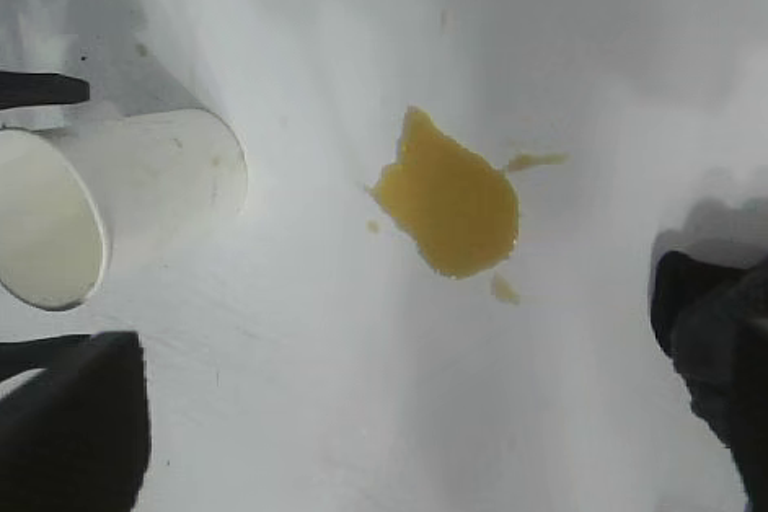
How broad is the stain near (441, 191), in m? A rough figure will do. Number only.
0.05
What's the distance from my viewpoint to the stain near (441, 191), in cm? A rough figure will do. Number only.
29
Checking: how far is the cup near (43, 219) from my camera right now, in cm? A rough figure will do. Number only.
30
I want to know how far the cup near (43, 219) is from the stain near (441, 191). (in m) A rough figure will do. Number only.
0.14
